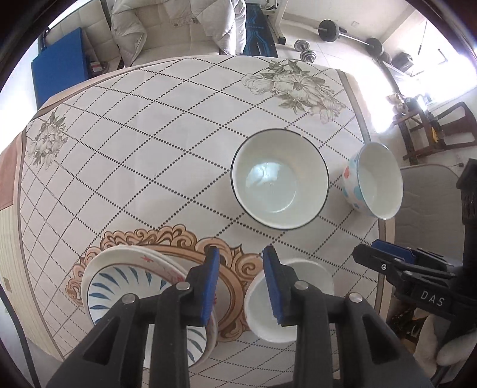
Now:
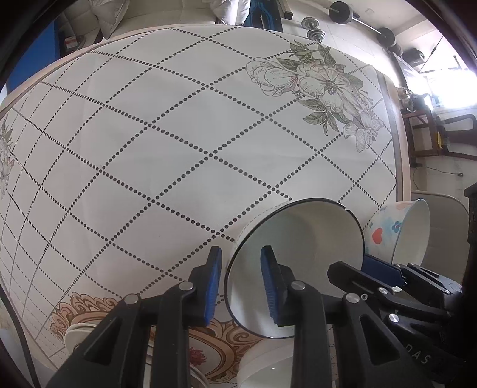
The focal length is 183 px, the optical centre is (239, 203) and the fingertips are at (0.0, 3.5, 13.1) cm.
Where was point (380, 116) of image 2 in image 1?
[342, 101]
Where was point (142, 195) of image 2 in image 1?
[180, 149]
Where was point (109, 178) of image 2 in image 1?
[158, 140]
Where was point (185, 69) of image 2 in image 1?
[205, 82]
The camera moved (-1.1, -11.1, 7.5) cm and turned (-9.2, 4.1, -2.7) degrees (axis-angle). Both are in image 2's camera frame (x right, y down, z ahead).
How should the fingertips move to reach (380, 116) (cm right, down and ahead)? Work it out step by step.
Match in image 1: (342, 101)
Lens distortion: too large to triangulate
Depth ≈ 18.5 cm
Right of the camera ≈ 20.5 cm
Down from the camera ≈ -12.6 cm
From the fingertips = (right, down, depth) − fingertips = (20.5, -12.6, 18.5) − (0.0, 3.5, 13.1) = (20.5, -16.1, 5.4) cm
Is that point where the fingertips would close? no
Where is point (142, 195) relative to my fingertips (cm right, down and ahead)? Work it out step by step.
Match in image 1: (180, 149)
Lens distortion: too large to triangulate
Depth ≈ 14.4 cm
Right of the camera ≈ -8.5 cm
Down from the camera ≈ -0.6 cm
From the fingertips = (right, down, depth) − fingertips = (-8.5, -0.6, 14.4) − (0.0, 3.5, 13.1) = (-8.5, -4.1, 1.3) cm
Is that point where the fingertips would close? no
